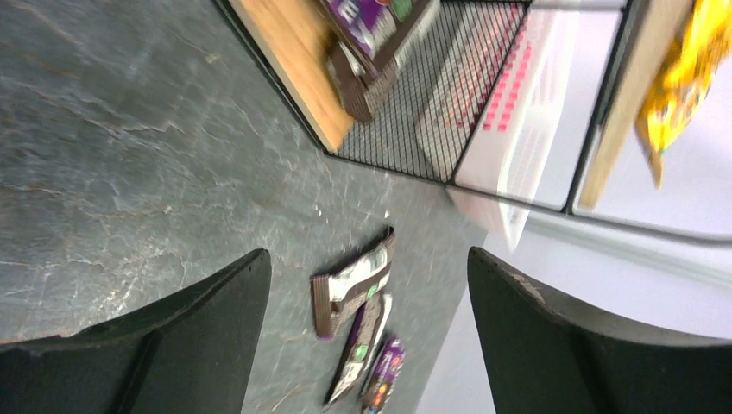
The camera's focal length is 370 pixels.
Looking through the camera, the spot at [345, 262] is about 33.6 centimeters away.
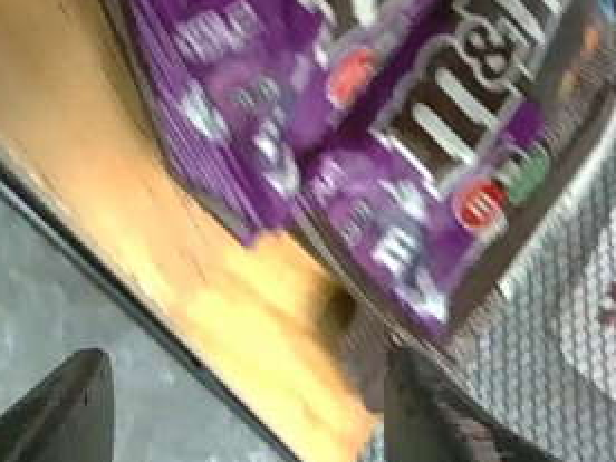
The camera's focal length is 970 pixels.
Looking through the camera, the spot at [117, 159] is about 16.4 centimeters away.
